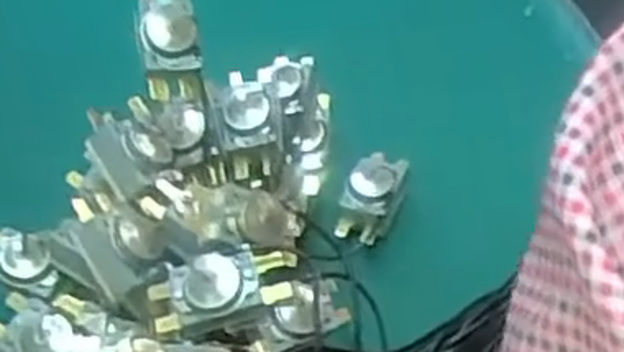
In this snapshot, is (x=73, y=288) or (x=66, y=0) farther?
(x=66, y=0)

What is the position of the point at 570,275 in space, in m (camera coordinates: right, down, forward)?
(0.094, 0.036, 0.358)

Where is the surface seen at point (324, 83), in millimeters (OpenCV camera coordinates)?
(10, -74, 807)

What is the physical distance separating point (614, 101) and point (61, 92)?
1.980 ft

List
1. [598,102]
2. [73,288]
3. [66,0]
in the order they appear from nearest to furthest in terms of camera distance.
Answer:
[598,102]
[73,288]
[66,0]

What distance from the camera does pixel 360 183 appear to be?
1.776 ft

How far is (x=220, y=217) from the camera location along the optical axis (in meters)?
0.445

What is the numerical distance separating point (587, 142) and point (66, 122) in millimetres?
607

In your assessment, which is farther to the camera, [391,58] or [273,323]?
[391,58]

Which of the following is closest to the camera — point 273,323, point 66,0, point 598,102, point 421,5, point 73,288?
point 598,102

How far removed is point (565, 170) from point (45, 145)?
2.014 feet

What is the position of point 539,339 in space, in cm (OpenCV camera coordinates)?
(8.5, 6.1, 37.0)

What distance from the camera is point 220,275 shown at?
1.418 feet

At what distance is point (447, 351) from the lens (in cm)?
48.5

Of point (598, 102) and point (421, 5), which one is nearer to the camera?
point (598, 102)

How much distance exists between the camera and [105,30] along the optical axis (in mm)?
862

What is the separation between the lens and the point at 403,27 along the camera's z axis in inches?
29.97

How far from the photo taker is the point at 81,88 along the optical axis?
2.871 ft

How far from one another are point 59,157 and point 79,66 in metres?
0.079

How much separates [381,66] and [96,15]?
0.248 meters

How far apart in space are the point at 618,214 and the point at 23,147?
2.032 feet

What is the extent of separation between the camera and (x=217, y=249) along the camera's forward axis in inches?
17.45

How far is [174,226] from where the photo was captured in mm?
462
